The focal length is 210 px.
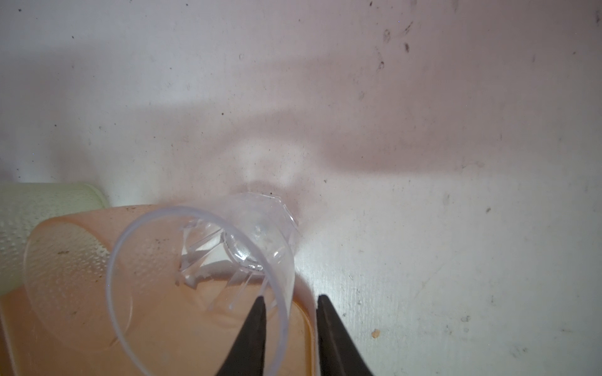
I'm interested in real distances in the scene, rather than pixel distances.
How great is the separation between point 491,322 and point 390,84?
0.560ft

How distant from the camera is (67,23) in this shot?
0.18 meters

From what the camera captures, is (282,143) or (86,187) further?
(86,187)

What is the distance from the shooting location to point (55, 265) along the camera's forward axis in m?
0.13

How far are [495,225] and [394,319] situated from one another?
9.3cm

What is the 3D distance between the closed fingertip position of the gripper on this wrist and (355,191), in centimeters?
9.1

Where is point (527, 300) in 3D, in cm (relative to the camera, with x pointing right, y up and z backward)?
(16.0, -7.1, -14.1)

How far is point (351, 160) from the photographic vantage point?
0.15 metres

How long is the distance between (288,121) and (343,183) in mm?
59

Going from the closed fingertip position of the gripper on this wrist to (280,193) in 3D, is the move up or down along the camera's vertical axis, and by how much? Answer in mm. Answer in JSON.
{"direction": "up", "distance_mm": 45}

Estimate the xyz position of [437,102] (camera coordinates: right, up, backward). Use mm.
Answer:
(96, 51, -136)

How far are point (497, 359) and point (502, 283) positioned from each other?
0.06 m

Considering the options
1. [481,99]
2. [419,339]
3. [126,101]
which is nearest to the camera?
[481,99]

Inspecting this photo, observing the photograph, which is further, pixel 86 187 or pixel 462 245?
pixel 86 187

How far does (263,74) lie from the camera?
0.508 feet

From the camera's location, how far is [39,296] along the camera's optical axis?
0.12m

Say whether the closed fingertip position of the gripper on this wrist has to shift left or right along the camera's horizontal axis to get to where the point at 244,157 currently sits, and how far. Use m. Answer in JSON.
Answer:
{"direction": "left", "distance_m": 0.034}

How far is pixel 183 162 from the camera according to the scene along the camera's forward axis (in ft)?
0.58

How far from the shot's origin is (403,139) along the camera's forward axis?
14.3cm

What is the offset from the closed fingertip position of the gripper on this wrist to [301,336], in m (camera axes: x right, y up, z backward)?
(0.012, -0.065, -0.079)

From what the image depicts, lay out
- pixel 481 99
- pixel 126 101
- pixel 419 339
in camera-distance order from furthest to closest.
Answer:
pixel 126 101, pixel 419 339, pixel 481 99

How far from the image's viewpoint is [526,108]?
0.417 ft

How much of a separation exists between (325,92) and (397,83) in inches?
1.85

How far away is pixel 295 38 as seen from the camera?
5.80 inches

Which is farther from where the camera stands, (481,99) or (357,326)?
(357,326)

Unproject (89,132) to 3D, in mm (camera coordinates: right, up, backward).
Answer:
(-181, 47, -192)

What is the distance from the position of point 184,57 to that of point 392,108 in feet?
0.52
